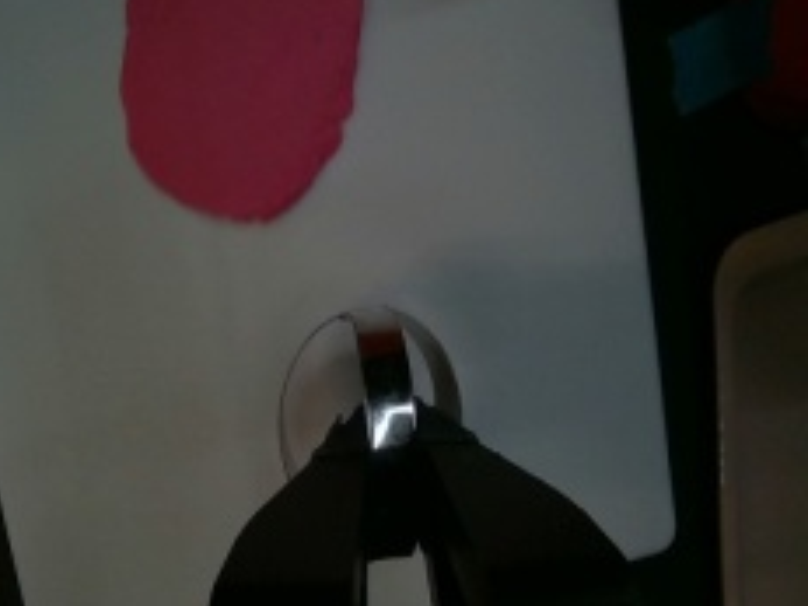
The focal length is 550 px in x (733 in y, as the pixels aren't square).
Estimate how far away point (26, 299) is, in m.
0.215
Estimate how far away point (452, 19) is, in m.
0.212
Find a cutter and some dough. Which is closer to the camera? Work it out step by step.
Cutter: pixel (379, 390), depth ≈ 11.0 cm
Dough: pixel (246, 61), depth ≈ 20.8 cm
Depths: 11.0 < 20.8
Closer: cutter
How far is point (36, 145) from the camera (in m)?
0.209
